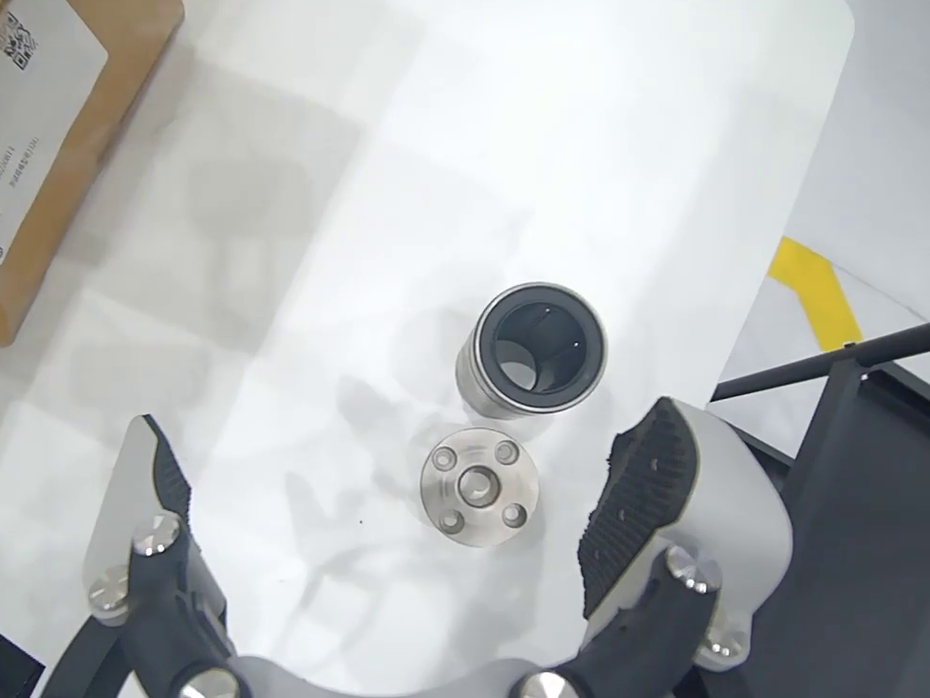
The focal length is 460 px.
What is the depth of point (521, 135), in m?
0.25
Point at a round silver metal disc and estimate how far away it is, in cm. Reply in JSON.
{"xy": [479, 486], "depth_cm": 22.6}
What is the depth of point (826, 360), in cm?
46.0
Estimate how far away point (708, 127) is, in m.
0.25
